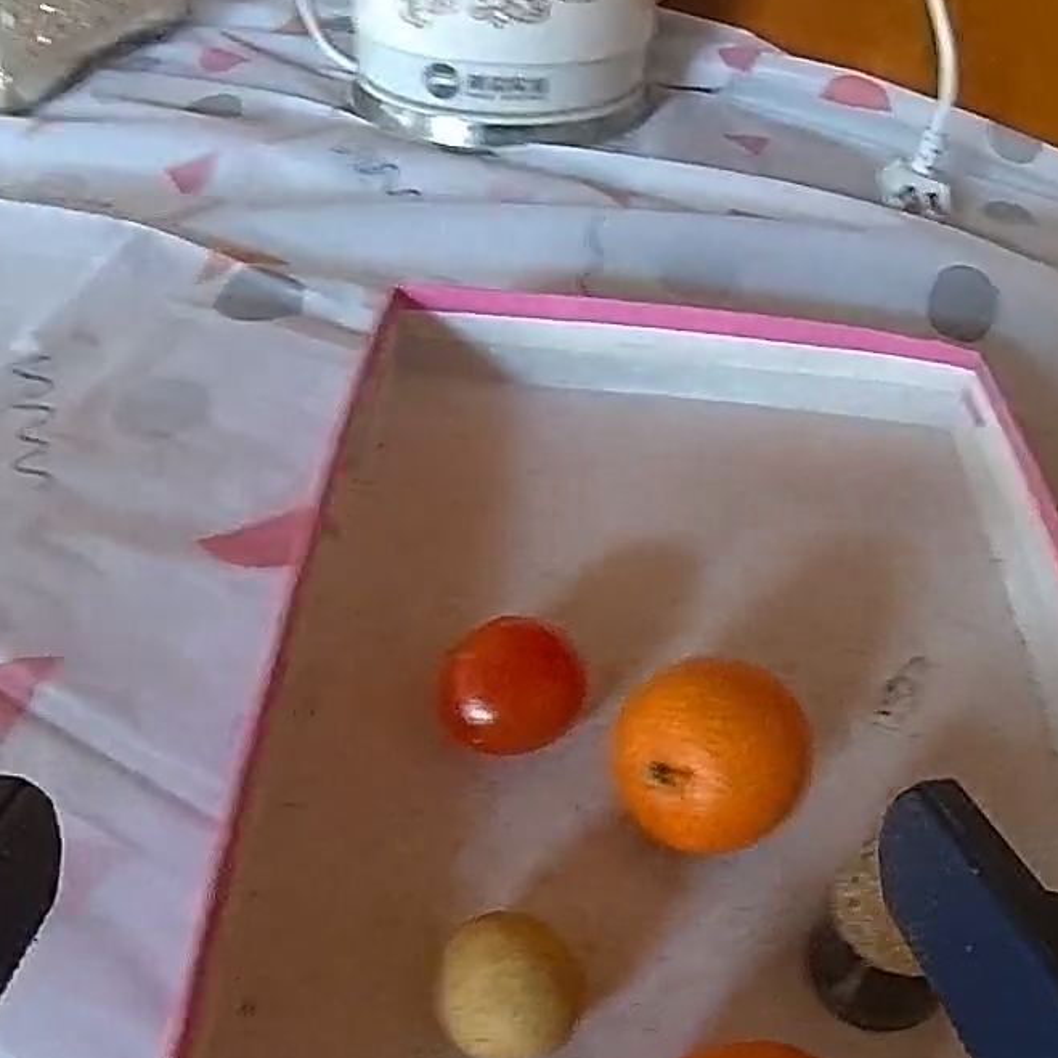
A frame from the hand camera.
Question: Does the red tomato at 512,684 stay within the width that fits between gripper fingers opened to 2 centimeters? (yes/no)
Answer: No.

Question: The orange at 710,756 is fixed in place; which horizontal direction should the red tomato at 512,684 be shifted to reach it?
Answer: right

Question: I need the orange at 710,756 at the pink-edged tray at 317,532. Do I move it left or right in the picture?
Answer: left

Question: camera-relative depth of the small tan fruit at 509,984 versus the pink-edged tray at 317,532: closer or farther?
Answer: closer

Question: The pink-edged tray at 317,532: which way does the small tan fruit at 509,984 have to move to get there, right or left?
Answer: left

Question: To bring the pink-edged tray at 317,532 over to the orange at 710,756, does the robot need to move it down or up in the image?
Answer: down

